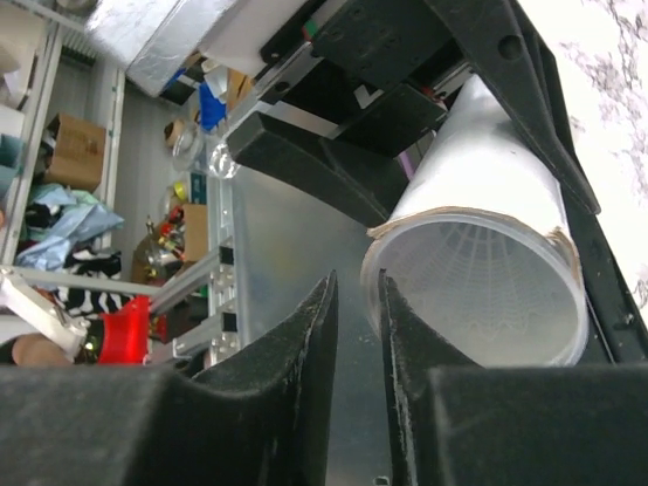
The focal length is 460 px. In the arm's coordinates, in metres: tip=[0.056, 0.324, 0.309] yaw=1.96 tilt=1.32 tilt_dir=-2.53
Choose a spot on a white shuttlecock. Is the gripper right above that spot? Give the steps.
White shuttlecock: pixel (497, 310)
Going straight down, the gripper lands at: (620, 348)
Offset right in the picture ~ 0.028 m, ignoring height (the point only appears left of the landing spot because of the viewpoint)
Offset up in the picture ~ -0.007 m, ignoring height (the point only appears above the landing spot because of the viewpoint)
Picture right, in the arm's axes = (cos(yaw), sin(yaw)) = (cos(1.96), sin(1.96)) = (-0.379, 0.925)
Picture up, in the arm's axes = (-sin(yaw), cos(yaw)) = (-0.925, -0.379)
Move = offset right * picture right + offset up * picture up = 0.028 * (-0.379, 0.925) + (-0.007) * (-0.925, -0.379) = (-0.004, 0.029) m
New position = tip + move = (0.056, 0.324) + (-0.004, 0.029) = (0.052, 0.353) m
Length of the move = sqrt((-0.004)**2 + 0.029**2) = 0.029 m
Lined up (within 0.02 m)? 0.029 >= 0.02, so no
